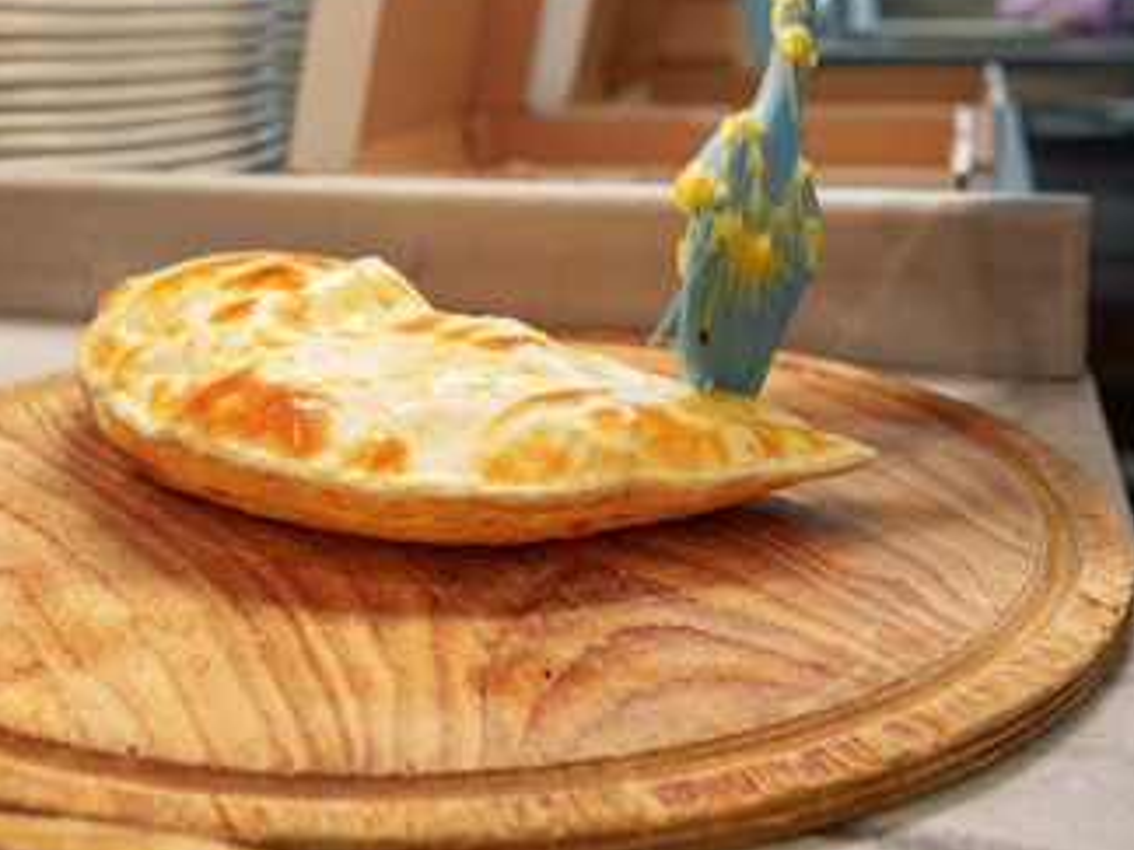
the baked bread boat z distance from camera: 513mm
range to the round wooden board @ column 418, row 652: 459mm
viewer distance to the blue silicone brush: 559mm
